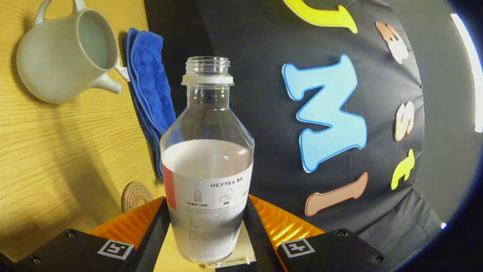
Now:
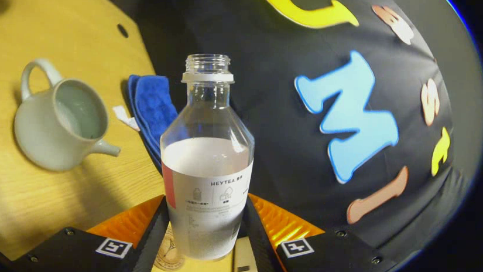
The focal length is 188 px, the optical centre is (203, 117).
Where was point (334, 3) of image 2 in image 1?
[340, 8]
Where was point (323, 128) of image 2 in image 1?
[299, 116]
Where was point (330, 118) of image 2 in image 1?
[307, 109]
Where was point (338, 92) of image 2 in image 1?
[320, 87]
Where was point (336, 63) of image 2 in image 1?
[326, 61]
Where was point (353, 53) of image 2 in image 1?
[344, 56]
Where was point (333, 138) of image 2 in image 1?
[306, 127]
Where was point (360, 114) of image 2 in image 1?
[336, 112]
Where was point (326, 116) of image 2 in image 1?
[304, 106]
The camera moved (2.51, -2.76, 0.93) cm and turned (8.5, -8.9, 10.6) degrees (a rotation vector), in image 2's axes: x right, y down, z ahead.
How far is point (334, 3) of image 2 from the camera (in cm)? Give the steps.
In image 1: (340, 8)
Lens distortion: too large to triangulate
Depth by eye ≈ 44.9 cm
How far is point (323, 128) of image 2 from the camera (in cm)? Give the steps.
In image 1: (299, 116)
Lens distortion: too large to triangulate
Depth by eye ≈ 44.8 cm
